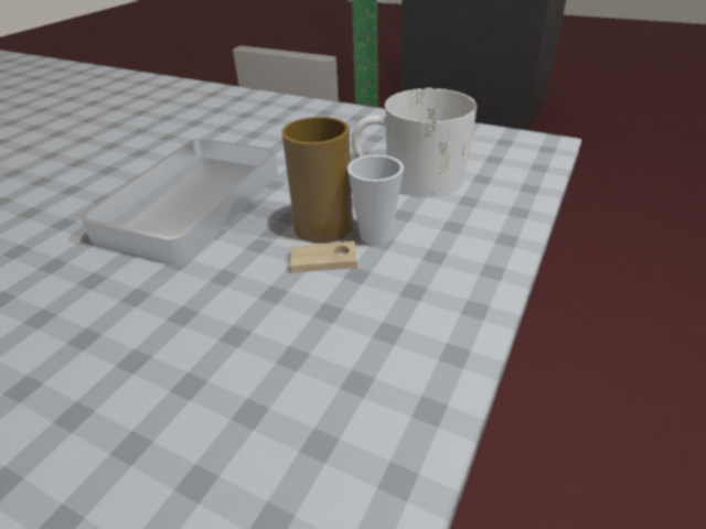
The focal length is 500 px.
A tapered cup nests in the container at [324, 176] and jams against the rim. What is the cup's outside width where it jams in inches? 2.2
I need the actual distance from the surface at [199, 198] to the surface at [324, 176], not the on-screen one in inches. 7.4
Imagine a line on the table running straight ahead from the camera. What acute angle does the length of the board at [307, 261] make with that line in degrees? 87
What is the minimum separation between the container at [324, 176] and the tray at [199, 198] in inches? 2.7
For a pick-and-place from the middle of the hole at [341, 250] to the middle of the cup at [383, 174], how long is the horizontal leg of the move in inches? 1.9
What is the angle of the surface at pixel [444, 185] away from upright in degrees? 6
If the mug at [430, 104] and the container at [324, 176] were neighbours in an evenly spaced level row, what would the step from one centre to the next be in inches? 6.0
